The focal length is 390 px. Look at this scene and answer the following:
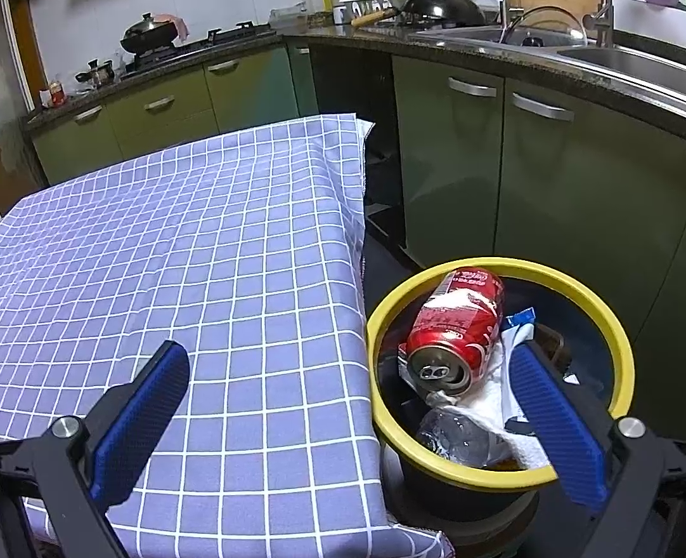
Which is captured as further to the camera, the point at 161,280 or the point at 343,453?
the point at 161,280

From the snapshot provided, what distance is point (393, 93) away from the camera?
97.6 cm

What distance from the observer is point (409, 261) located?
136.4 centimetres

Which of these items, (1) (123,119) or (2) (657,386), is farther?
(1) (123,119)

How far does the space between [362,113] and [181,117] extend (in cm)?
85.5

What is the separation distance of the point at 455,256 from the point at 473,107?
1.432 feet

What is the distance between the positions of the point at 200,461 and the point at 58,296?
0.914 feet

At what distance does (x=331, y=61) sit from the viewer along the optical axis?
1.202 m

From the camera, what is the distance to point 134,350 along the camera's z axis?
0.913 ft

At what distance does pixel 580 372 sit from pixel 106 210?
24.58 inches

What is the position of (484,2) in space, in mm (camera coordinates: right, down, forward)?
(467, -892, 976)

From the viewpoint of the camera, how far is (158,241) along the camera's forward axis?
398 millimetres

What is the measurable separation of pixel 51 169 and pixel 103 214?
1.328 m

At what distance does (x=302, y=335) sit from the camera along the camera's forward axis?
274 mm

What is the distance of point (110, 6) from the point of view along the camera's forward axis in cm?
137.5

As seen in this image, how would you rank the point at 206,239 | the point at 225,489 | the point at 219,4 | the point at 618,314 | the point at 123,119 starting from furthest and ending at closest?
the point at 219,4 > the point at 123,119 > the point at 618,314 > the point at 206,239 > the point at 225,489

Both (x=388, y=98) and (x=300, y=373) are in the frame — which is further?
(x=388, y=98)

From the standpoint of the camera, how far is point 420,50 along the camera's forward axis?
0.773 metres

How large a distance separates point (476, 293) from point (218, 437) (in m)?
0.230

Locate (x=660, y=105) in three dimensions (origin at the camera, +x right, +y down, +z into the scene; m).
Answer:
(0.427, -0.217, 0.351)

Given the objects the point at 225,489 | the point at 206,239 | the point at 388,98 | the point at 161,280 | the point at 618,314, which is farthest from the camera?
the point at 388,98

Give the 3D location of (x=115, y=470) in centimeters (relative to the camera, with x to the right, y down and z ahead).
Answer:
(-4.8, 4.2, 6.6)

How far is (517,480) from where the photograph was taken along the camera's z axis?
8.11 inches
